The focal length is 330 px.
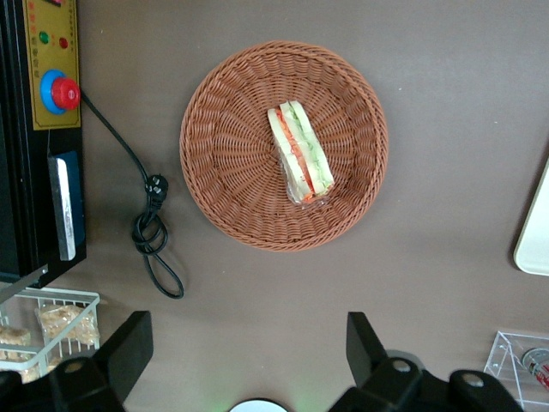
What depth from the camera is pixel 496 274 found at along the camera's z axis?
0.557 meters

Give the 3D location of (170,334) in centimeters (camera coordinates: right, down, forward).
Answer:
(-20.5, 23.7, 63.7)

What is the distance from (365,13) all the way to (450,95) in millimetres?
169

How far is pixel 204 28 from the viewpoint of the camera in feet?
1.564

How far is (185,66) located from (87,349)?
0.542m

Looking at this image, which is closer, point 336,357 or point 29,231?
point 29,231

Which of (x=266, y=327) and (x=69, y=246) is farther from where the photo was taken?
(x=266, y=327)

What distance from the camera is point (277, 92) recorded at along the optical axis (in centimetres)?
48.0

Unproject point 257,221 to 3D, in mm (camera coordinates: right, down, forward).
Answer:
(-30, 18, 531)

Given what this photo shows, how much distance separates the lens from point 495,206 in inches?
20.60

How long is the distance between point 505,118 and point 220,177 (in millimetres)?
435

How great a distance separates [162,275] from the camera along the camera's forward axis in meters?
0.598

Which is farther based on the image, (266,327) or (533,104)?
(266,327)

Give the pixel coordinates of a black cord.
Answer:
(153,240)

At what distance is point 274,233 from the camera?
0.521 m

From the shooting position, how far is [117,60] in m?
0.496

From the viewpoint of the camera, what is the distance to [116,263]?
0.599 m

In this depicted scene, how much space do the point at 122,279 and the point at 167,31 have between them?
0.425 meters
